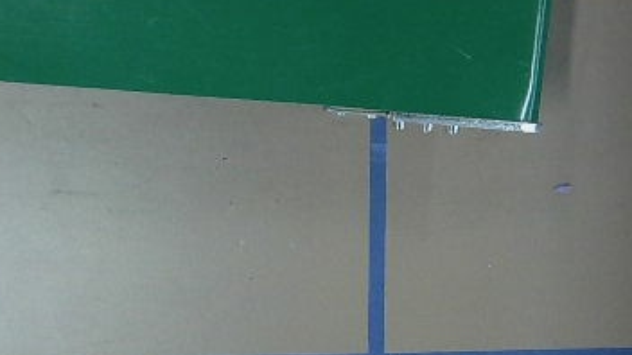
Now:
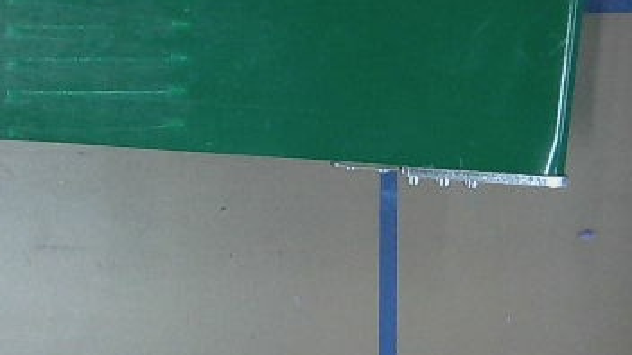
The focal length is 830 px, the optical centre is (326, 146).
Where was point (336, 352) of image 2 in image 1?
[328, 294]
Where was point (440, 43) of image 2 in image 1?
out of view
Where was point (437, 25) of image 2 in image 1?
out of view
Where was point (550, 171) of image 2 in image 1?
[525, 117]
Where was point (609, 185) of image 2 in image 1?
[584, 141]
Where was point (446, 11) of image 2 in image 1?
out of view
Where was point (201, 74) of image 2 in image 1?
[206, 23]
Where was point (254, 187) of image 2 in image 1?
[253, 138]
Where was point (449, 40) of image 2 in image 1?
out of view
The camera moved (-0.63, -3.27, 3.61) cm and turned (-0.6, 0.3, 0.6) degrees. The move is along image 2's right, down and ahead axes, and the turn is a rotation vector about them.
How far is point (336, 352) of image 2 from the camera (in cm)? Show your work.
Same point in image 1: (328, 294)
Lens distortion: small
With the camera's turn undone = (328, 294) rotated by (0.6, -0.3, -0.6) degrees = (325, 285)
Disparity in y = 285 - 352 = -67 px
Pixels from centre = 285 - 146 = 139 px
Depth = (focal length × move down - pixels from centre × move ahead) / disparity = (830 × (-3.27) - 139 × 3.61) / (-67) = (-2714.1 - 501.79) / (-67) = -3215.89 / (-67) = 48.0 cm
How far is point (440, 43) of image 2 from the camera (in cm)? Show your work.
Same point in image 1: out of view, so can't triangulate
Depth by eye ≈ 38.7 cm
